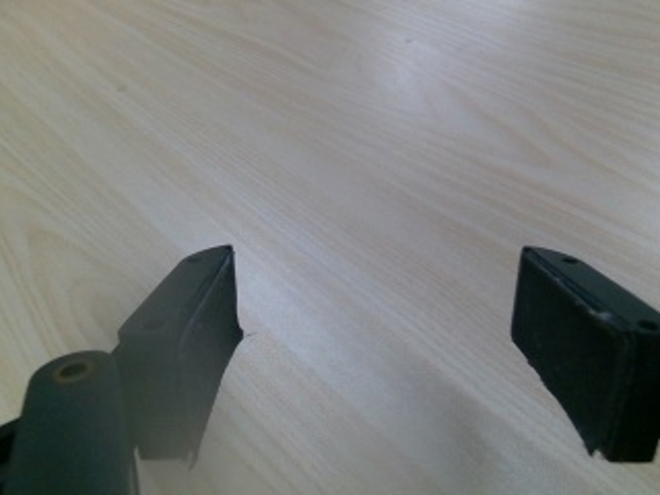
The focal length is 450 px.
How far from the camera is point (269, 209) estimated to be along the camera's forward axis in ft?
0.616

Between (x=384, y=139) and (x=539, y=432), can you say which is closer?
(x=539, y=432)

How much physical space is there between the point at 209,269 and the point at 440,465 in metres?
0.089

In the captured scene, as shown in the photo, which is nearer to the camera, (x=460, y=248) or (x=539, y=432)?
(x=539, y=432)

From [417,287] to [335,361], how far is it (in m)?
0.040

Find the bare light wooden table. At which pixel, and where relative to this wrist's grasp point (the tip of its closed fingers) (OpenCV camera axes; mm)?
(415, 135), offset (29, -58, 94)

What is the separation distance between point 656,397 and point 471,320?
0.277ft

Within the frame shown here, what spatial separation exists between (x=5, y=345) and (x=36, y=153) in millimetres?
106

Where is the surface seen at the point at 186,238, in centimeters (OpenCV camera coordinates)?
(-5.8, -0.4, 18.3)

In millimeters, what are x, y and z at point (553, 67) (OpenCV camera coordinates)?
(115, -93, 228)

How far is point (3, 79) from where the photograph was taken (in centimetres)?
26.4

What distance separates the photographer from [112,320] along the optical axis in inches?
6.40

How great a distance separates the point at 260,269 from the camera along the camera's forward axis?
17.1 cm

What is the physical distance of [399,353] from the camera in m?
0.147

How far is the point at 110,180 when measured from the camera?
206 mm

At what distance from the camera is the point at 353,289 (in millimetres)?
162

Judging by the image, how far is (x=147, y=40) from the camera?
10.87 inches

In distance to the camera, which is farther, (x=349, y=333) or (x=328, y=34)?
(x=328, y=34)
